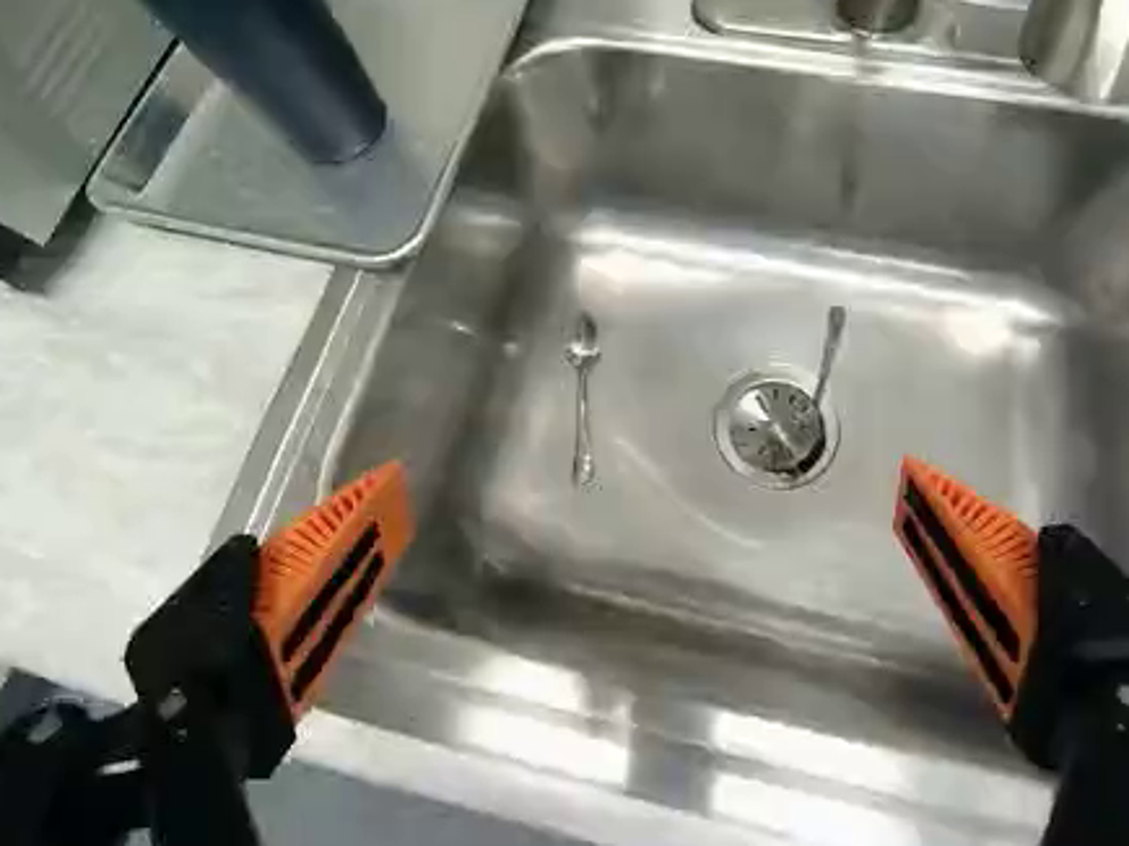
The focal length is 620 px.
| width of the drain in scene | 10.8 centimeters |
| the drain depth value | 55.6 centimeters |
